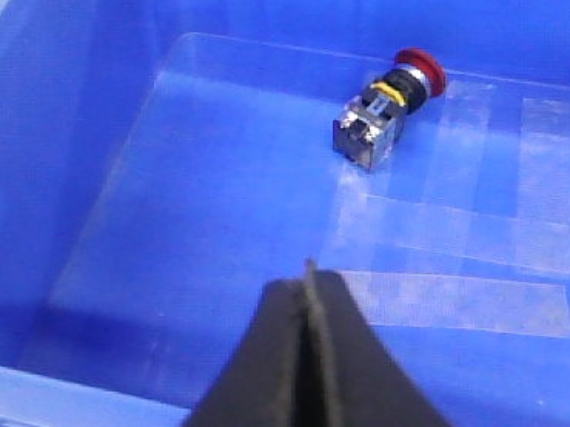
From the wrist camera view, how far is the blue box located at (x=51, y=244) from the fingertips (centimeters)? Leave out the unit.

32.0

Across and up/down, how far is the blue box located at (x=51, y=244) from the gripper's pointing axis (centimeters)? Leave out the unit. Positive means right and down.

(-13.3, 13.1)

